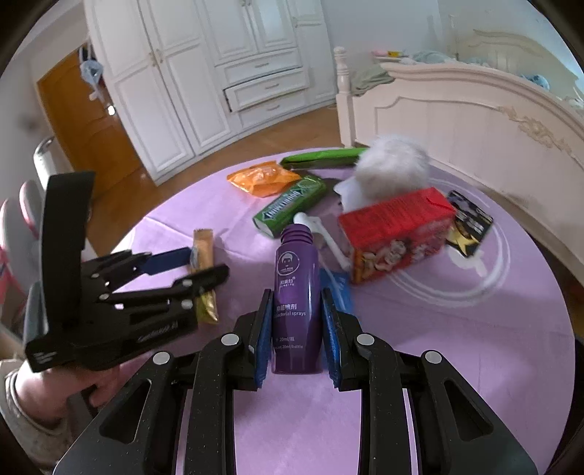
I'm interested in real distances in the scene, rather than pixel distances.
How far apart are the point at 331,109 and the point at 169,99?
1609mm

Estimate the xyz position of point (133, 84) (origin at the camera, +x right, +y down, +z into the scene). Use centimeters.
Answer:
(-121.7, -120.8, 104.7)

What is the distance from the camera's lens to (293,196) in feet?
0.73

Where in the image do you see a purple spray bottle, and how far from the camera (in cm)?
(296, 278), 11.5 cm

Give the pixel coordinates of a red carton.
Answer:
(398, 227)

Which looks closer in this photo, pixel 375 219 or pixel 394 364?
pixel 394 364

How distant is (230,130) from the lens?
1.79 m

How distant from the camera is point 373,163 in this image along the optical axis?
175mm

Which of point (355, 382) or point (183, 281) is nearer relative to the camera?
point (355, 382)

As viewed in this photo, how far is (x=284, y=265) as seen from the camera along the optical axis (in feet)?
0.40

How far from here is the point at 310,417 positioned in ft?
0.37

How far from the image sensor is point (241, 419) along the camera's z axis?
4.55 inches

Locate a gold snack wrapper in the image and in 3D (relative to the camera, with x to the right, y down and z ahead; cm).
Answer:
[204, 245], at (-8.8, 0.1, 21.1)

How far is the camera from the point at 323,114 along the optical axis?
201.3cm

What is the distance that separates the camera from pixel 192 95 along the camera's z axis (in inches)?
55.47

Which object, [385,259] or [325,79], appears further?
[325,79]

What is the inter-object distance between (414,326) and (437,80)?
924mm

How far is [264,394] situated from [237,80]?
2130mm

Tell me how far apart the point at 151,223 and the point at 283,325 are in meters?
0.27

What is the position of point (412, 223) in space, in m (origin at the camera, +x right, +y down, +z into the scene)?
(0.079, -0.014, 0.135)
